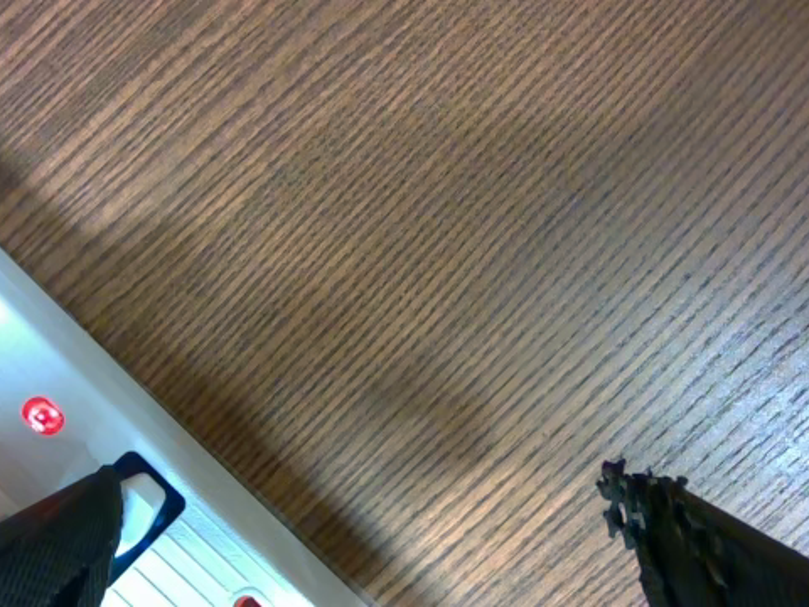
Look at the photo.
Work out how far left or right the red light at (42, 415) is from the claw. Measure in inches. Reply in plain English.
Looks like 2.4 inches left.
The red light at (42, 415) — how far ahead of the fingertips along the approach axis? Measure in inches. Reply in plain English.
0.4 inches.
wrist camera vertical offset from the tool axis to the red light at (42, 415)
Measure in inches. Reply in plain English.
Looks like 0.4 inches up.
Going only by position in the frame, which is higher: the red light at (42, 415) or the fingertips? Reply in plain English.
In the frame, the red light at (42, 415) appears higher than the fingertips.
